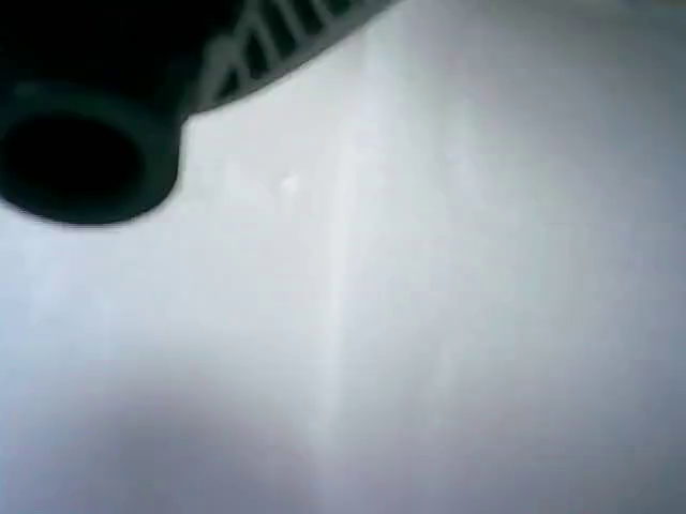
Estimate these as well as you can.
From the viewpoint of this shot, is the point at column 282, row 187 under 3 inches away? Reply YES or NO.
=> NO
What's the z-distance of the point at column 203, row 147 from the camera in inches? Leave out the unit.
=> 7.2
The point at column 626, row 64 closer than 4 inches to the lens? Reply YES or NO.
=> NO
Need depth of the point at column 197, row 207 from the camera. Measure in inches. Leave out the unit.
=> 7.5
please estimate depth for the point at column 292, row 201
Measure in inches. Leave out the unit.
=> 7.5
